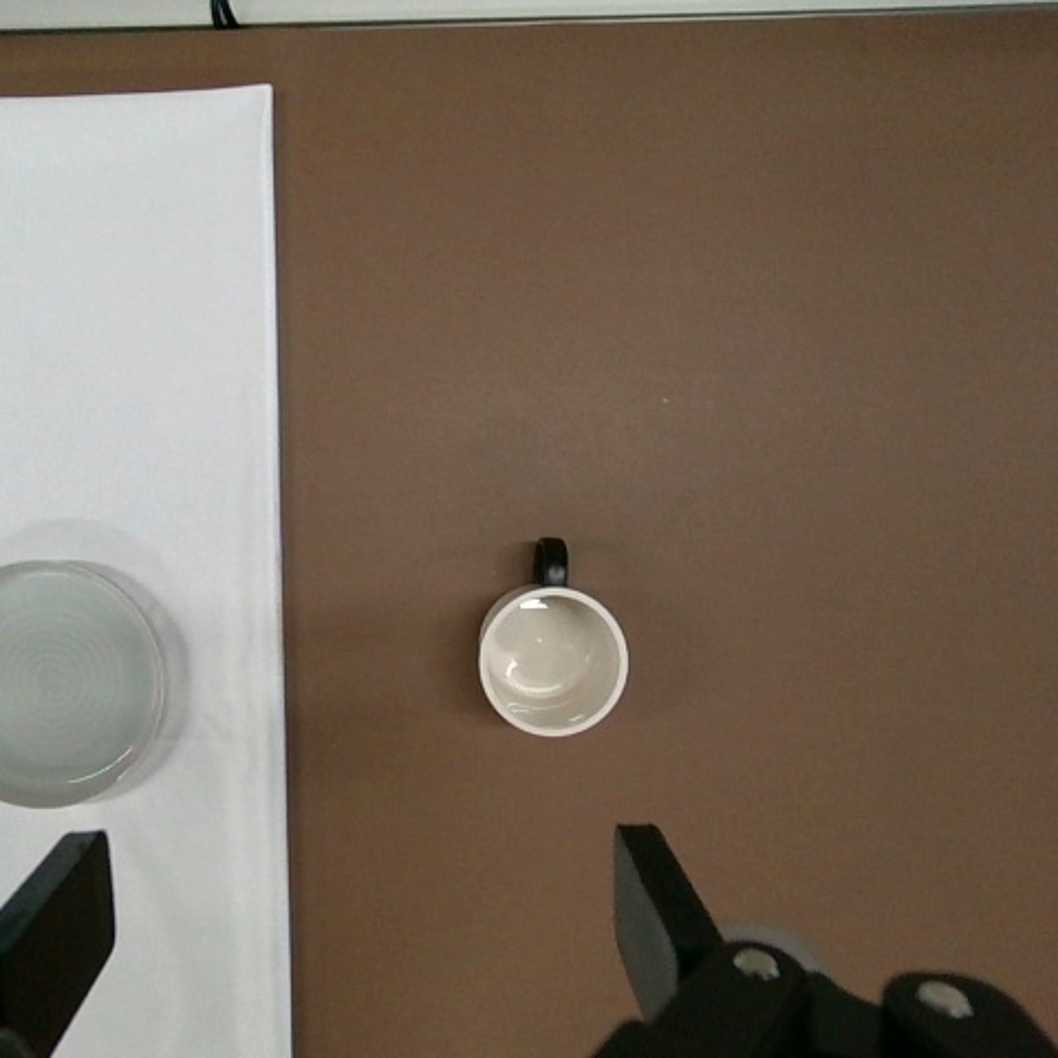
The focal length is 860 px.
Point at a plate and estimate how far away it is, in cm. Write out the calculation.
Location: (40, 660)
Opposite edges: (41, 563), (41, 805)
Span in pixels = 805 - 563 = 242 px
Real span ≈ 18.0 cm
Depth = focal length × real span / span in pixels = 860 × 18.0 / 242 = 64.0 cm
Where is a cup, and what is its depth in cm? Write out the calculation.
Location: (554, 655)
Opposite edges: (508, 593), (594, 723)
Span in pixels = √((594 - 508)² + (723 - 593)²) = 156 px
Real span ≈ 10.5 cm
Depth = focal length × real span / span in pixels = 860 × 10.5 / 156 = 57.9 cm
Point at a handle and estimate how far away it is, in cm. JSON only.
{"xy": [549, 563], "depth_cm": 58.9}
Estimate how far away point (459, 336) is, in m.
0.62
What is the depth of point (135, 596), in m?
0.64
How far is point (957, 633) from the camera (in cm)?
61.6
